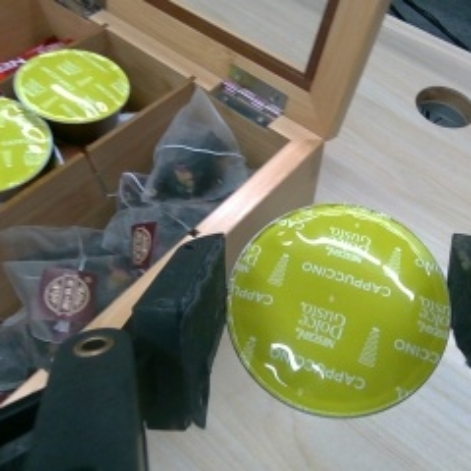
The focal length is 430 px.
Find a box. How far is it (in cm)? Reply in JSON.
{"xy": [177, 52], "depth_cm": 23.7}
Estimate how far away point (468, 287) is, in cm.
8.8
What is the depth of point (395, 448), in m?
0.207
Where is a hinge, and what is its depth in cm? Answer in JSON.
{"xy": [246, 93], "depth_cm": 22.4}
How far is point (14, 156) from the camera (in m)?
0.199
